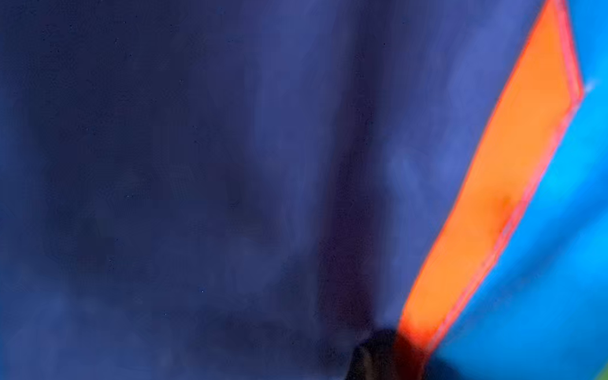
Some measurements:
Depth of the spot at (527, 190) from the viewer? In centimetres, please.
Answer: 7.5 cm
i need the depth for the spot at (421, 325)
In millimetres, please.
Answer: 101 mm
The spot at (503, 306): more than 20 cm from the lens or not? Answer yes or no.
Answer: no
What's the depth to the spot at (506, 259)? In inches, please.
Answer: 3.3 in
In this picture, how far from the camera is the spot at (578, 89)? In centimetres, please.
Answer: 6.0 cm
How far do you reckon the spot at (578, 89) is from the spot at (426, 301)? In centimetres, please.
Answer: 6.0 cm
